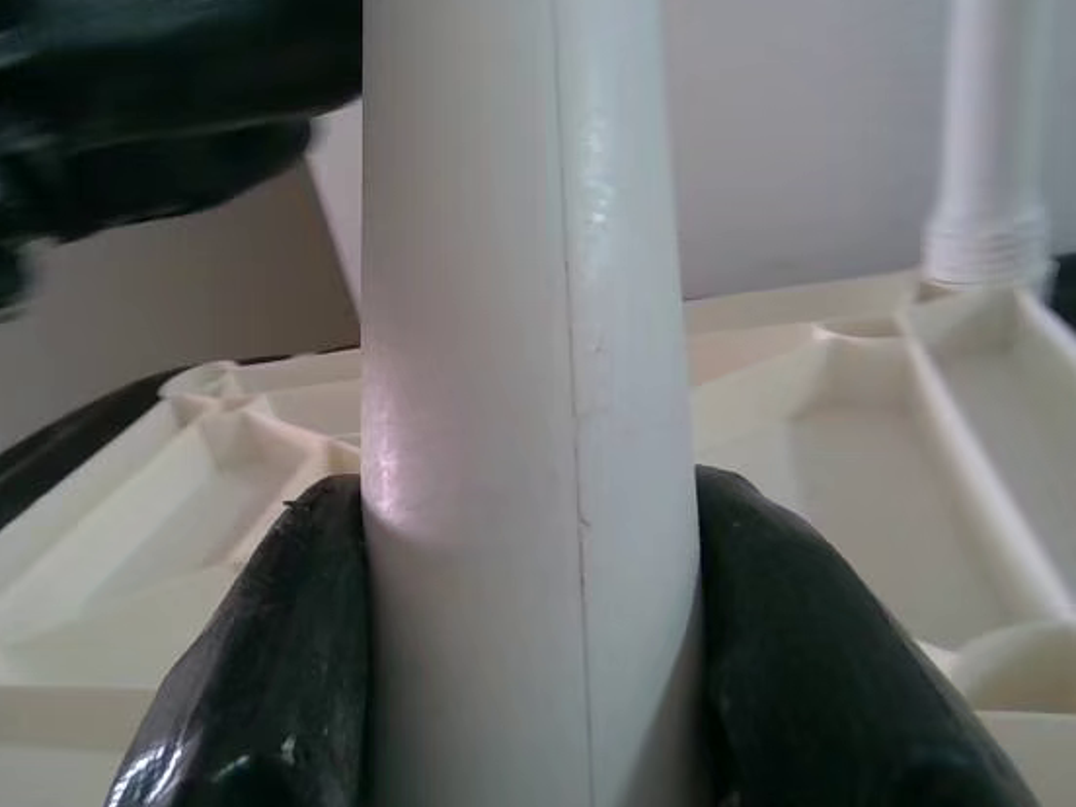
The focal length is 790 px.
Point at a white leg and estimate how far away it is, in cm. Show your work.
Position in the image: (533, 496)
Opposite edges: (365, 449), (689, 446)
Apparent size = √((689 − 365)² + (449 − 446)²) = 324 px
Physical size ≈ 3.0 cm
Depth = focal length × physical size ÷ apparent size = 790 × 3.0 ÷ 324 = 7.3 cm
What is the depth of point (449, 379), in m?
0.072
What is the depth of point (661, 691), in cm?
6.7
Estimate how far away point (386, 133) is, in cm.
7.8
